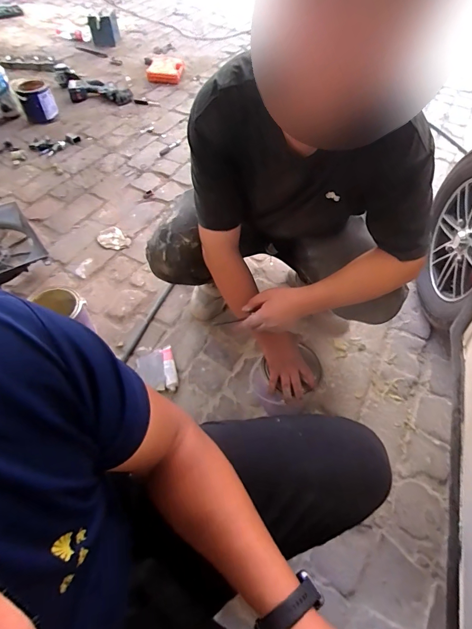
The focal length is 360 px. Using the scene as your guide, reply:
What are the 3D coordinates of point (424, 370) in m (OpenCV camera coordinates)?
(0.580, 0.172, 1.105)

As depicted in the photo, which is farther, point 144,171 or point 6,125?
point 6,125

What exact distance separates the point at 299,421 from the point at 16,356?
0.398 meters

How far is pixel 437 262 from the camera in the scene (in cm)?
116.1

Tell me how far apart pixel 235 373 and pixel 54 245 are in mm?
849

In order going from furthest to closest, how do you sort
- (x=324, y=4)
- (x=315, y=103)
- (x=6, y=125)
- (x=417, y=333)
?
(x=6, y=125), (x=417, y=333), (x=315, y=103), (x=324, y=4)

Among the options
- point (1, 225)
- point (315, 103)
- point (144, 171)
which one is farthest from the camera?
point (144, 171)

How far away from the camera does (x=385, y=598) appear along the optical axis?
0.773 meters

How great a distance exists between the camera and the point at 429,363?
1123mm

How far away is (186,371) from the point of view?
3.479ft

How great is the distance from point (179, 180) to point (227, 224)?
0.961 meters

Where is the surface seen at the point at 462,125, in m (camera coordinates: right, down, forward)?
(1.286, -1.074, 2.022)

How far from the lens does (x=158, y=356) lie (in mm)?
1082

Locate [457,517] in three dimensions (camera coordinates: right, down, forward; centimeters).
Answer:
(37.4, 34.2, 61.0)

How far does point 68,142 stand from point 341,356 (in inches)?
63.54

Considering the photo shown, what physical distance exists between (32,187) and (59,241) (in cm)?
34.3

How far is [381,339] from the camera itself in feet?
3.777

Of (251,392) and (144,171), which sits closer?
(251,392)

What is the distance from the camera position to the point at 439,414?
3.349 ft

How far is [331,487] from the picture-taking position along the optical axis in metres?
0.467

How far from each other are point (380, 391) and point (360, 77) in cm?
82.1

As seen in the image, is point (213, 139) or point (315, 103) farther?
point (213, 139)

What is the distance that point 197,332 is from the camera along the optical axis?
1.150 m
